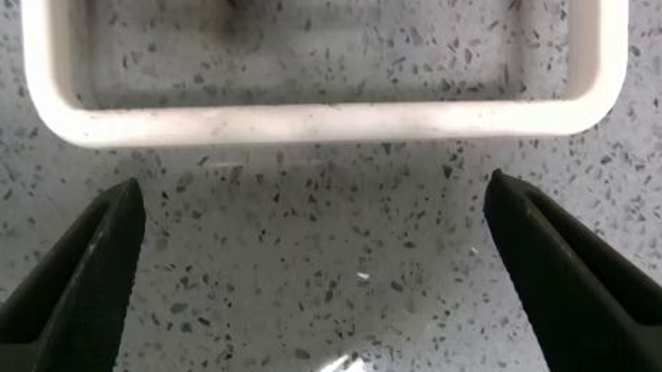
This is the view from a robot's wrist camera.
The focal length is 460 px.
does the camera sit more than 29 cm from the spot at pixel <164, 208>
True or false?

False.

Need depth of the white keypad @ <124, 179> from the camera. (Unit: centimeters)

Can't see any white keypad.

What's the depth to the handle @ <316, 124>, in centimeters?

About 11.3 cm.

